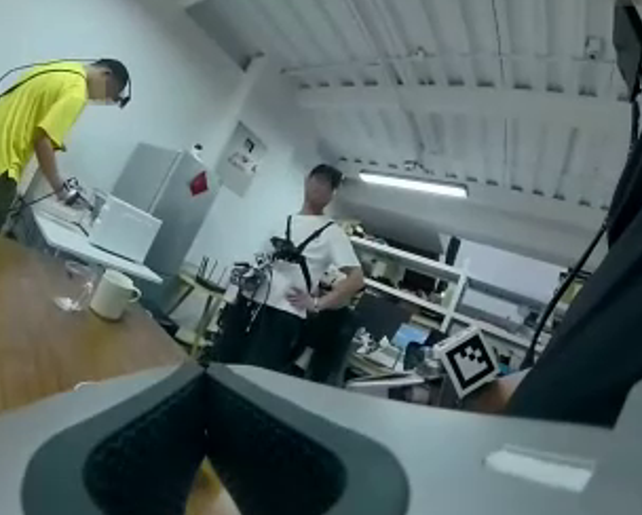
From the camera's viewpoint, is the spot at column 140, row 108 closer in than the table at column 13, row 319? Write 1 for yes and 0 for no. It may not be in the frame, in which case answer 'absent'.
0
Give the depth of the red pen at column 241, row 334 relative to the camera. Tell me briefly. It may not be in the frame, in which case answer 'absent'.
absent
